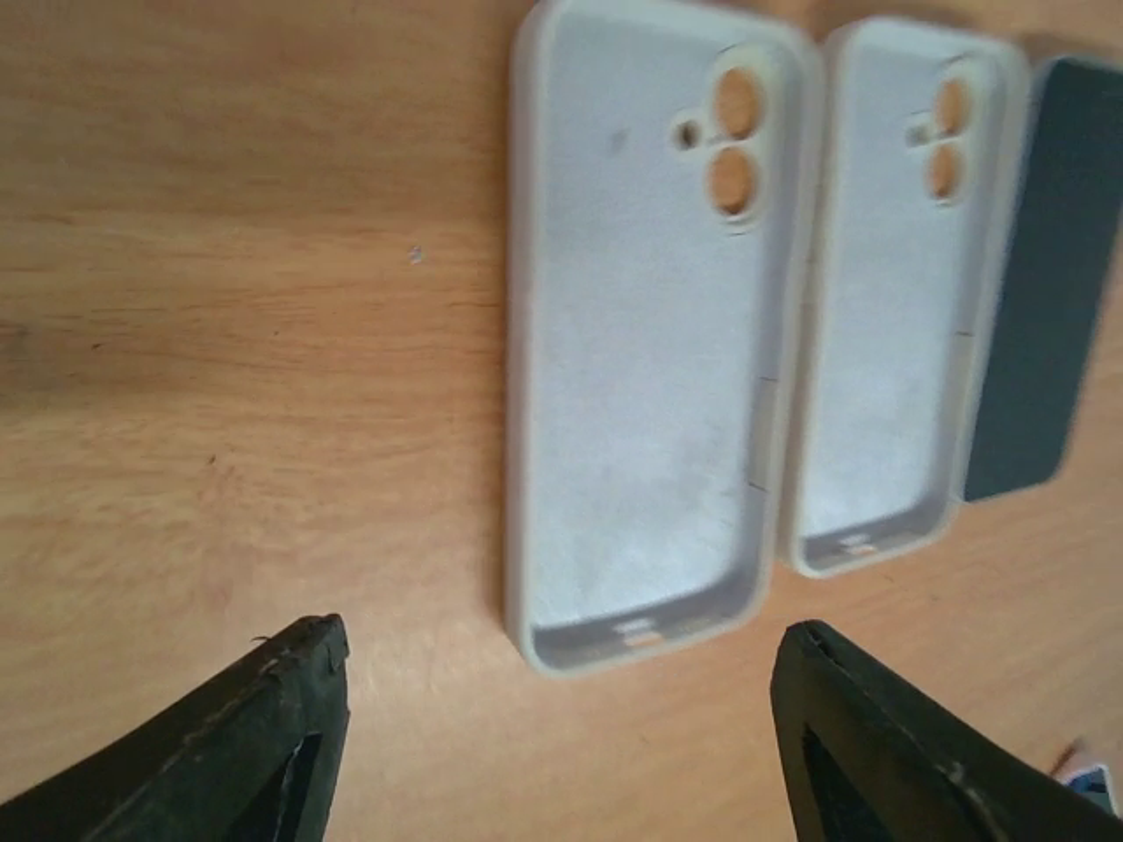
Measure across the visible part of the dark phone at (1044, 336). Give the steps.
Actual size ~ 14.4 cm
Edges: (1016, 488), (1095, 62)
Apparent size = sqrt((1095 - 1016)**2 + (488 - 62)**2) = 433 px
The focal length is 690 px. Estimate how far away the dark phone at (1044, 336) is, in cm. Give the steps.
Distance from the camera = focal length * actual size / apparent size = 690 * 14.4 / 433 = 22.9 cm
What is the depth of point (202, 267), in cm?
11.8
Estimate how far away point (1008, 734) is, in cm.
31.9
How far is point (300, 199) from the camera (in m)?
0.123
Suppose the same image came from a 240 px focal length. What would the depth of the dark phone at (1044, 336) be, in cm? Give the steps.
Distance from the camera = focal length * actual size / apparent size = 240 * 14.4 / 433 = 8.0 cm
